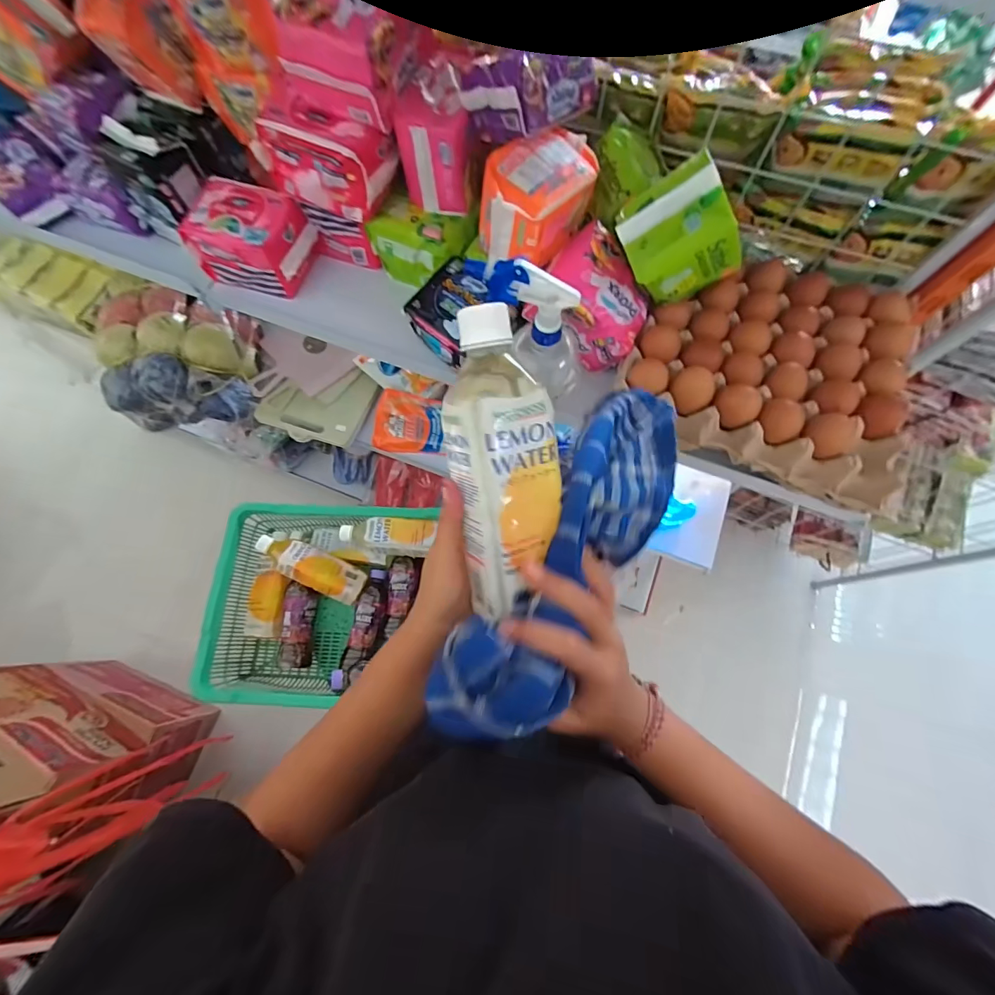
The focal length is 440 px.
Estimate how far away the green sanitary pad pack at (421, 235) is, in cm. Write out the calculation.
Opposite edges: (401, 282), (473, 211)
Physical size ~ 12.8 cm
Size in pixels = sqrt((473 - 401)**2 + (282 - 211)**2) = 101 px
Depth = focal length * physical size / size in pixels = 440 * 12.8 / 101 = 55.8 cm
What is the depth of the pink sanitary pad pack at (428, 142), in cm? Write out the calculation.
Opposite edges: (414, 84), (427, 213)
Physical size ~ 14.3 cm
Size in pixels = sqrt((427 - 414)**2 + (213 - 84)**2) = 130 px
Depth = focal length * physical size / size in pixels = 440 * 14.3 / 130 = 48.4 cm
